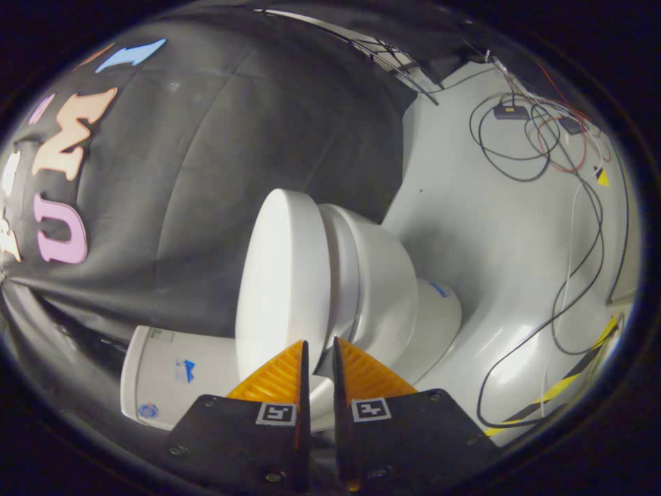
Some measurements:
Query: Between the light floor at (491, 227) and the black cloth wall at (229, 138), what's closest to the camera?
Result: the light floor
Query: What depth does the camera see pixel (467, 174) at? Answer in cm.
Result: about 47.3 cm
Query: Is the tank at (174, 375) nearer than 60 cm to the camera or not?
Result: yes
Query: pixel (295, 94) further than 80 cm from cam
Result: no
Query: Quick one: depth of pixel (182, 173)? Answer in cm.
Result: about 49.0 cm
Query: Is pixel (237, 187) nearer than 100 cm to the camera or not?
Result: yes
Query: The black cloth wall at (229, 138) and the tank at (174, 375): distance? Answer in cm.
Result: about 67.3 cm
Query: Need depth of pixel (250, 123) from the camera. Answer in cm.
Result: about 48.5 cm
